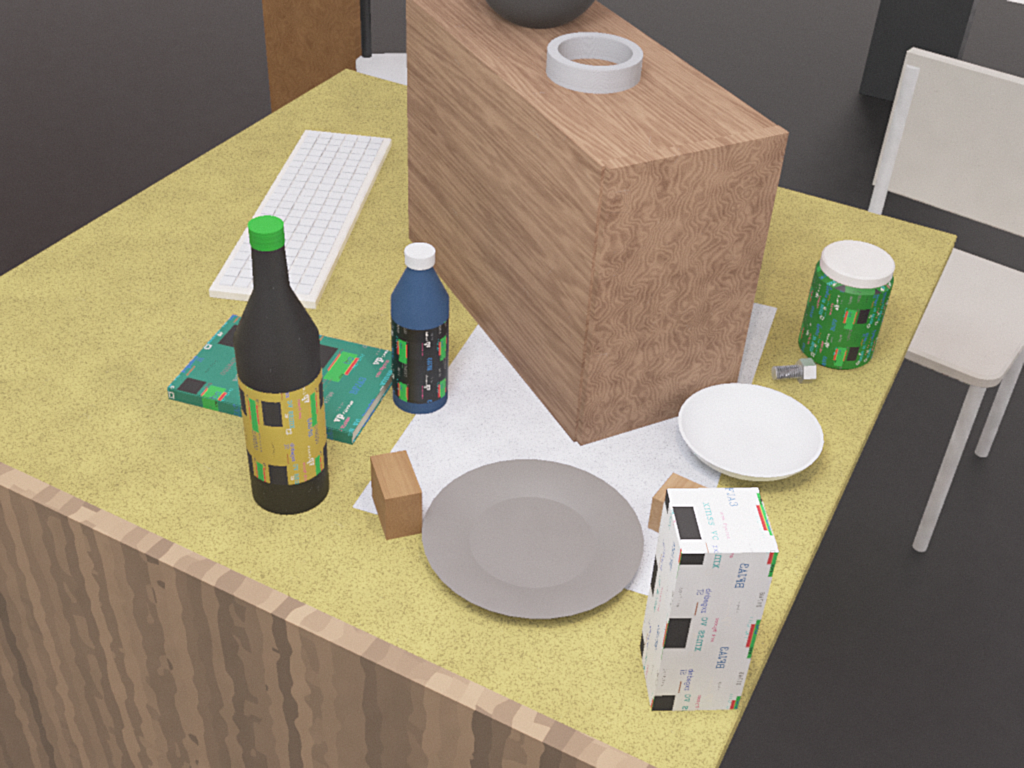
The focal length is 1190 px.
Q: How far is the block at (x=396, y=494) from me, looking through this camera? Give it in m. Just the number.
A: 1.10
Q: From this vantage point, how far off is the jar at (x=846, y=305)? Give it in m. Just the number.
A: 1.31
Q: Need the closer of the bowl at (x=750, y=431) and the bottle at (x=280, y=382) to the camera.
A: bottle
